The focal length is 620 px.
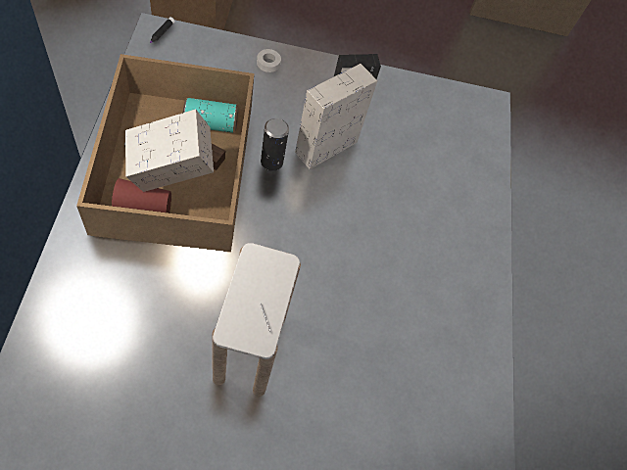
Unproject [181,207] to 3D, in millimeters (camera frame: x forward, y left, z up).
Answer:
(1356, 288, 61)

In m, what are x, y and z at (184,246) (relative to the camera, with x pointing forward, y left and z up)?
(1.313, 0.273, -0.024)

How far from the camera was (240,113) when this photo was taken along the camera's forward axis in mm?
1502

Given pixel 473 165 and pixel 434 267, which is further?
pixel 473 165

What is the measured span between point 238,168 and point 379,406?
0.557 meters

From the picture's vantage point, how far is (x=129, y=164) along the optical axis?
3.997ft

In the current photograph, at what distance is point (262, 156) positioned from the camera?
141.2 cm

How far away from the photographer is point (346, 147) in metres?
1.492

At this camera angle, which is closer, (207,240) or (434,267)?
(207,240)

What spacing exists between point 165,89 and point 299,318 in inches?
25.14

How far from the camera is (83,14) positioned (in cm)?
265.4

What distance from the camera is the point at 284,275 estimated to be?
1030 millimetres

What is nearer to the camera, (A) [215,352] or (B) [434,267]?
(A) [215,352]

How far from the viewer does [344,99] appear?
4.229ft

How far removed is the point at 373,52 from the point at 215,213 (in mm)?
1698

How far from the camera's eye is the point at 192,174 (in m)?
1.237

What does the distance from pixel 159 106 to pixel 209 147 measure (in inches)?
12.01

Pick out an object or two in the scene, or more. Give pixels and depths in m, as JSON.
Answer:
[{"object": "can", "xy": [274, 144], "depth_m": 1.344}, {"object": "box", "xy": [168, 151], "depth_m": 1.204}]
